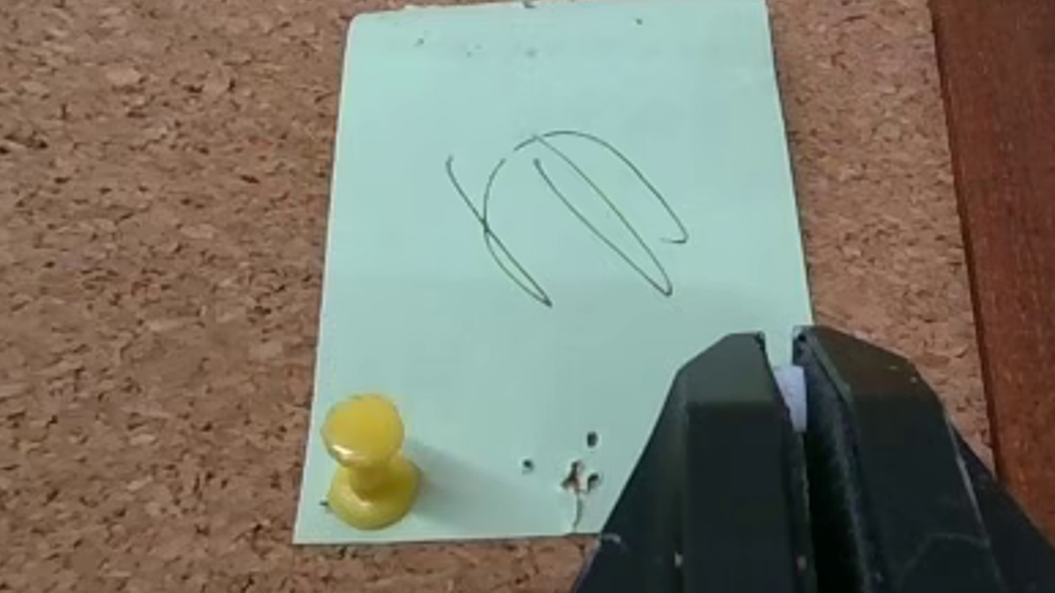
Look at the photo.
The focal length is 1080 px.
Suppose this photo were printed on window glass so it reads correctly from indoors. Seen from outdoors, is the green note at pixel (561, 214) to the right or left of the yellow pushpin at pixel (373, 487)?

left

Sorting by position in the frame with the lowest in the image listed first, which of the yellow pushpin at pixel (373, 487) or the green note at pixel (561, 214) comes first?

the yellow pushpin

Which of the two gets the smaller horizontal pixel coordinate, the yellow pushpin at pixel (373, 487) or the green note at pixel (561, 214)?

the yellow pushpin

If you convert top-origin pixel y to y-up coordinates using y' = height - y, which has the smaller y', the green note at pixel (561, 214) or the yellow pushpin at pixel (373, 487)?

the yellow pushpin

